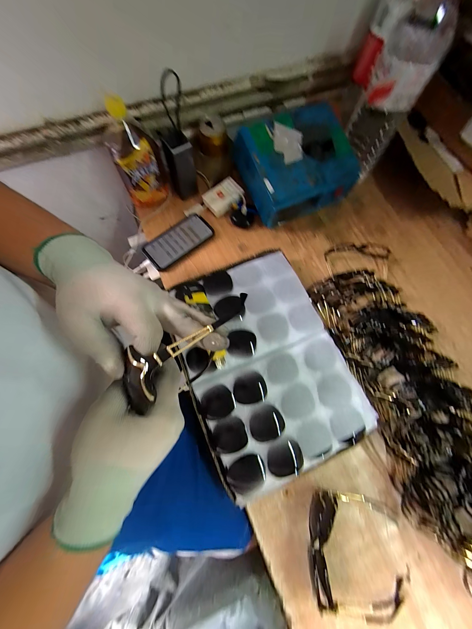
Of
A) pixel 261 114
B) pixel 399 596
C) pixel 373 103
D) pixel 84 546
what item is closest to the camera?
pixel 84 546

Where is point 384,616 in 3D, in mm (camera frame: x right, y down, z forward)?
(215, 437, 321)

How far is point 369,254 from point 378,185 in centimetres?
21.2

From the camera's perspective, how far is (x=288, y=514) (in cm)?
38.8

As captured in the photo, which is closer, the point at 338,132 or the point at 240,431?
the point at 240,431

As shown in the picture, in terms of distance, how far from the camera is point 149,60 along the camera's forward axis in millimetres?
399

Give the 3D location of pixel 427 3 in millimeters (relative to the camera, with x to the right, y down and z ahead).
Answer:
(341, -557, 397)

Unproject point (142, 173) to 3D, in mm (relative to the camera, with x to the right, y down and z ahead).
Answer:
(-198, -297, 468)

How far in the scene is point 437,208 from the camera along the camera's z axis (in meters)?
0.585

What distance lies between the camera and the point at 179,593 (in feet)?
1.229

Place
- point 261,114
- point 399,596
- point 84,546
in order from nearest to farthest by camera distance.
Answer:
point 84,546, point 399,596, point 261,114

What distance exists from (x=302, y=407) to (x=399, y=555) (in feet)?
0.961

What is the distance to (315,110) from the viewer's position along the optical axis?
1.654 ft

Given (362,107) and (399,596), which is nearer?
(399,596)

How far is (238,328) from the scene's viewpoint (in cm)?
41.4

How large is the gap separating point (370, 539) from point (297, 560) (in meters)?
0.130

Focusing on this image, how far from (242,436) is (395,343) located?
0.344 m

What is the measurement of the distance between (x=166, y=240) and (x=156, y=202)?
12.1cm

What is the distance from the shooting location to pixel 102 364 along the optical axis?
0.625ft

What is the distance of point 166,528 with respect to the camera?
14.09 inches

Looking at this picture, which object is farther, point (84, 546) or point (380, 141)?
point (380, 141)

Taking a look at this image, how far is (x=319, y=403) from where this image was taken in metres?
0.380

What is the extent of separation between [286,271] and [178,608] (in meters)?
0.594
